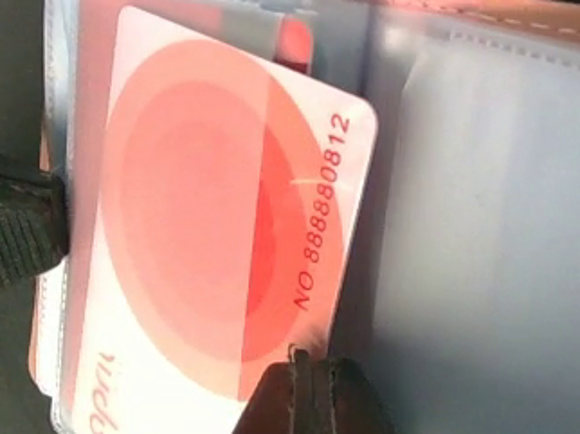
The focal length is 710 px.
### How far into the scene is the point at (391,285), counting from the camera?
9.2 cm

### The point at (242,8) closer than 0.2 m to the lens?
Yep

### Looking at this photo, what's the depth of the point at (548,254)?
7.8 cm

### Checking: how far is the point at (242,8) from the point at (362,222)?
3.4 cm

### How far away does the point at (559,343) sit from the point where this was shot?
7.9 cm

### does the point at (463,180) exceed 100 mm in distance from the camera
Nope

